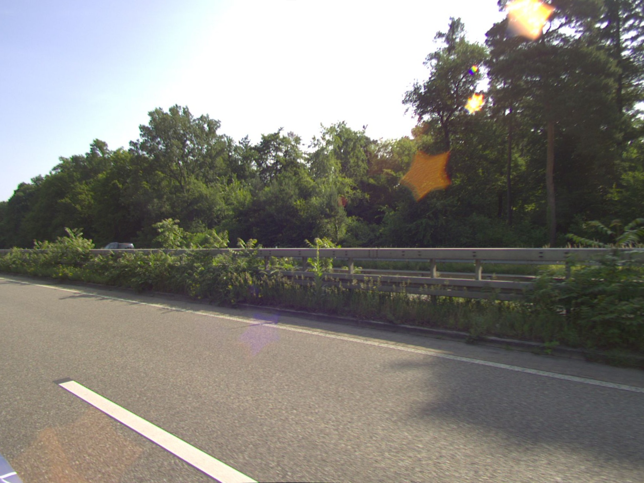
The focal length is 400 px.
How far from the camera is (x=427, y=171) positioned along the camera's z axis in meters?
34.6

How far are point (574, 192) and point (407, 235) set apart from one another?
46.7 feet

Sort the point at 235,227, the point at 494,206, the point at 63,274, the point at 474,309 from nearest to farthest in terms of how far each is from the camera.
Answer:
the point at 474,309 < the point at 63,274 < the point at 494,206 < the point at 235,227

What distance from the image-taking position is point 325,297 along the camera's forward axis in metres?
8.27

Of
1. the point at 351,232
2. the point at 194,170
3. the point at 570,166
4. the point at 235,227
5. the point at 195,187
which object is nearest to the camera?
the point at 570,166

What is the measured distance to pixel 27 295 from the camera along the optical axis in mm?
12243

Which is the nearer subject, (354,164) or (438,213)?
(438,213)

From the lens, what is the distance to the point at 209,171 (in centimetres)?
6769

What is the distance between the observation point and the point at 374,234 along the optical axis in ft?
142

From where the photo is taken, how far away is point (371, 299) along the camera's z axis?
25.9 ft

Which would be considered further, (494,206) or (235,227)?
(235,227)

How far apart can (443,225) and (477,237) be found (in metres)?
2.66

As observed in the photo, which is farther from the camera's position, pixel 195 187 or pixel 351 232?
pixel 195 187

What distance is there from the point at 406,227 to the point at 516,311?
28063 mm

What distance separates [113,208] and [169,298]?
65.1 m

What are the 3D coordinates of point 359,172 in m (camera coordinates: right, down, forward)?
(5.77, -10.57, 63.27)

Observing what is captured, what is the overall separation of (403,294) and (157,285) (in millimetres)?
7635

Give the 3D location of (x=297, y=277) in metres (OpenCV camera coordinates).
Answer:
(-0.57, 0.78, 9.05)

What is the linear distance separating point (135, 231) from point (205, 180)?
15801 mm

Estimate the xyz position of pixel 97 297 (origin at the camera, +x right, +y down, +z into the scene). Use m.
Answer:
(-6.73, 1.63, 11.58)

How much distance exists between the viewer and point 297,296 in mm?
8584

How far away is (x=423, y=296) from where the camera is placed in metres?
7.48

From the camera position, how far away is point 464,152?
3461 cm
